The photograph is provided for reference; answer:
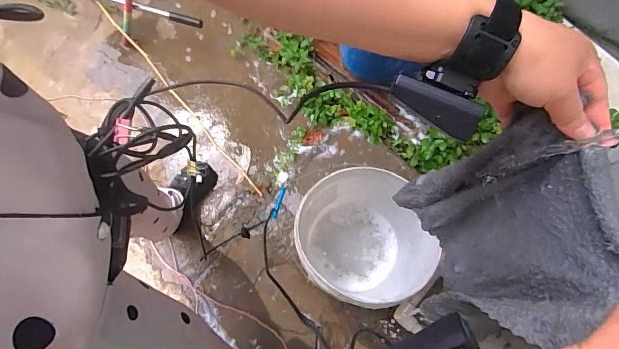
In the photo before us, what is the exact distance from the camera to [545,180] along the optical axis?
1.103ft

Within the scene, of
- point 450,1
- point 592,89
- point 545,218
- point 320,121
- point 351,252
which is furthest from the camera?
point 320,121

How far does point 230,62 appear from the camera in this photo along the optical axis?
4.632ft

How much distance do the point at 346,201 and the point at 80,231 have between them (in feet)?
3.08

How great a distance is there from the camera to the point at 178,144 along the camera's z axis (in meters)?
0.48

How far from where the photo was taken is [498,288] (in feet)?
1.31

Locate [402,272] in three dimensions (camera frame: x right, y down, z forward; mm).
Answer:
(265, 280, 1093)

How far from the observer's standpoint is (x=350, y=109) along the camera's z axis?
125.4cm

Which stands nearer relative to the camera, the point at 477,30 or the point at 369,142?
the point at 477,30

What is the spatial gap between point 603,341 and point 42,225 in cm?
33.5

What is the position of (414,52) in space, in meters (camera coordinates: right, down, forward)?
(0.074, -0.086, 0.271)

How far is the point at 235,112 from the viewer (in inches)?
52.98

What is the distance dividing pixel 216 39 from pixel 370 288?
101.9 centimetres

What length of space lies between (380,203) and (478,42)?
2.952ft

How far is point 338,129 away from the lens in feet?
4.09

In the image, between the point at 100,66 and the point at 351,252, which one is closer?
the point at 351,252

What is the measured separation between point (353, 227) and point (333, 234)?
0.214 ft

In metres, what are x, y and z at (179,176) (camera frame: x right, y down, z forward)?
(-0.414, 0.008, 1.229)

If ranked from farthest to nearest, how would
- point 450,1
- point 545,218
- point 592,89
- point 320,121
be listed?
1. point 320,121
2. point 545,218
3. point 592,89
4. point 450,1

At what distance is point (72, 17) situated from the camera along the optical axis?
4.721 ft

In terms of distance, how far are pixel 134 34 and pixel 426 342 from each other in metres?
1.52

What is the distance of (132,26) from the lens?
141.9 cm

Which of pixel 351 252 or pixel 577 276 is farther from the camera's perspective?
pixel 351 252
